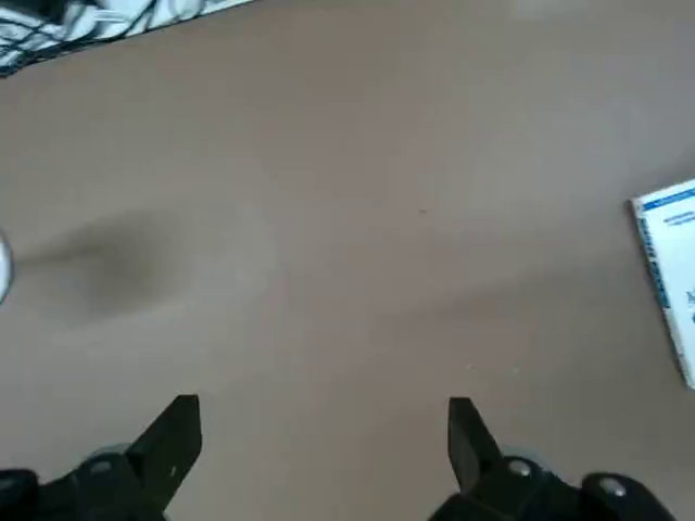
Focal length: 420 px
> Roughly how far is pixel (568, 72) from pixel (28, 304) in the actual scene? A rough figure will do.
Approximately 72 cm
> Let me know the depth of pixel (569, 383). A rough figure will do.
Approximately 51 cm
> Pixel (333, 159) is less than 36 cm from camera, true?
No
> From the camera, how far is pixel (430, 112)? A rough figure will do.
Approximately 50 cm
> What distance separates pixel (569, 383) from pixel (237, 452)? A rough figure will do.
Approximately 42 cm
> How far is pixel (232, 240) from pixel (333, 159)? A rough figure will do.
Approximately 16 cm
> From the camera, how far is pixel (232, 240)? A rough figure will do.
Approximately 51 cm
